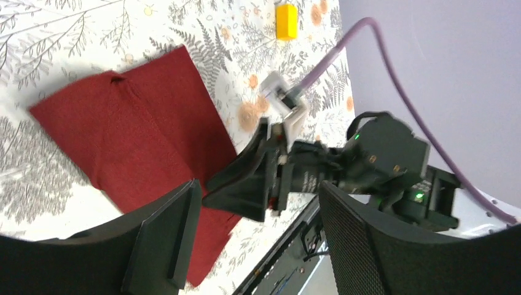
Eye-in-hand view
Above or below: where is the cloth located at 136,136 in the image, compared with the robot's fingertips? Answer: Above.
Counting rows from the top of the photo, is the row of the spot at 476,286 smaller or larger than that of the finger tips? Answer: Larger.
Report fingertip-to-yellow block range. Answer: About 36.7 centimetres.
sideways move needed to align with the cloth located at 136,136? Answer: Left 12.7 centimetres.
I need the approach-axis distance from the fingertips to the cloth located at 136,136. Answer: About 10.4 centimetres.
